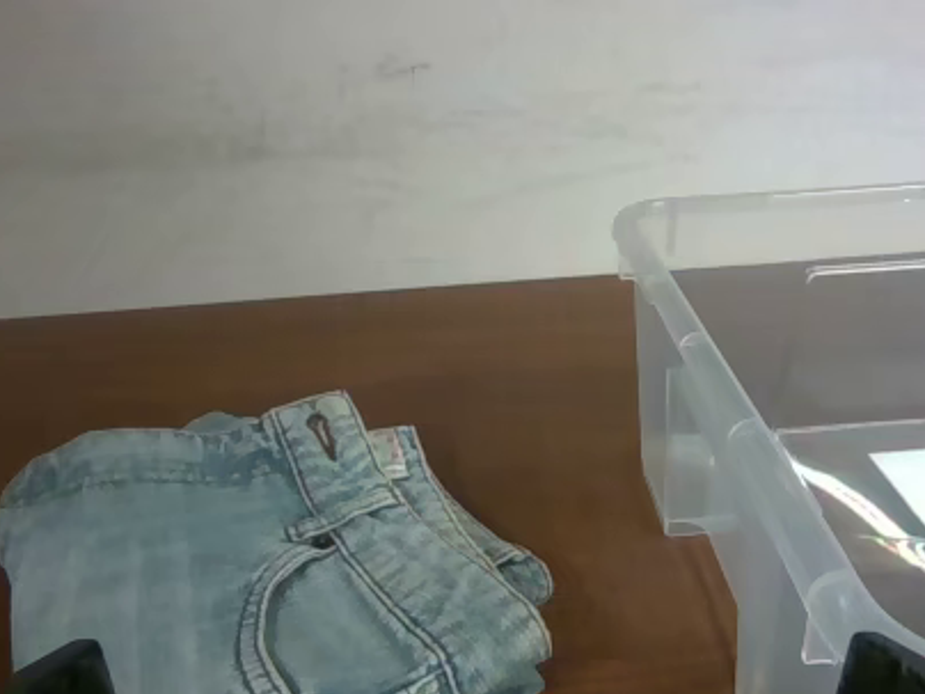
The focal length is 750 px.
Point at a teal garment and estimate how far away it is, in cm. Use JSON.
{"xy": [255, 548], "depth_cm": 31.6}
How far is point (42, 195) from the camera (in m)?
0.57
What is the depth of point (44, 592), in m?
0.29
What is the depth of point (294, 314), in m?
0.59
